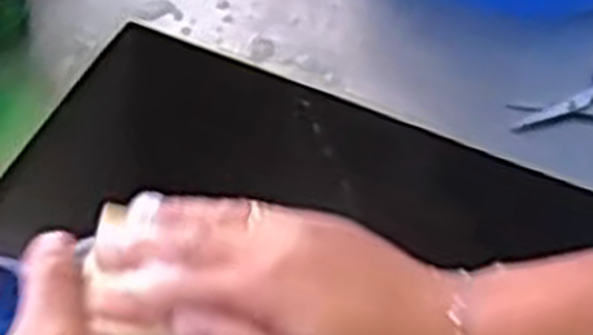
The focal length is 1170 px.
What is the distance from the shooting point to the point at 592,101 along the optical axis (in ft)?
2.114

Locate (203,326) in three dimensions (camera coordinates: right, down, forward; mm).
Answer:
(-34, 59, 448)

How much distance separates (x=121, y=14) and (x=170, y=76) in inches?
1.86

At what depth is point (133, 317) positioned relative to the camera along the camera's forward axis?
18.32 inches

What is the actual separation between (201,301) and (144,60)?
286mm

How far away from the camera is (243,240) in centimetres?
47.0

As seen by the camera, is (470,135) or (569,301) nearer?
(569,301)

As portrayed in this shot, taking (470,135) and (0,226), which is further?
(0,226)

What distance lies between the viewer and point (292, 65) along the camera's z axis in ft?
2.230

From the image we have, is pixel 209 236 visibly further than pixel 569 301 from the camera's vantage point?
Yes

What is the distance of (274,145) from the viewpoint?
728 millimetres

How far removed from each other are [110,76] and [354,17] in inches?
5.90

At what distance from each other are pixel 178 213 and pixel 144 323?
0.058 metres

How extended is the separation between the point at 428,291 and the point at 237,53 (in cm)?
28.5

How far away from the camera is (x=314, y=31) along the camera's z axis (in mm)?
695

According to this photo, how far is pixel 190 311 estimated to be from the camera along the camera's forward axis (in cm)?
45.3

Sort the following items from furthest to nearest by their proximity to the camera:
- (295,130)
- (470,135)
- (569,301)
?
(295,130) → (470,135) → (569,301)

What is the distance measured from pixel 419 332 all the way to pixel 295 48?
293 millimetres

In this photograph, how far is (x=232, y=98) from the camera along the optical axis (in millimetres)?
716

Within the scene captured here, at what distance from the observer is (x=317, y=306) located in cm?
42.8

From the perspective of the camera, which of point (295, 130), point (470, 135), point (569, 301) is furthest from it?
point (295, 130)

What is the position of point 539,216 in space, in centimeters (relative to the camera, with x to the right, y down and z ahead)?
(13.8, 2.8, 65.9)

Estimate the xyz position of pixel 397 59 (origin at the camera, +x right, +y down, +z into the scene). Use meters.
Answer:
(0.059, -0.063, 0.682)
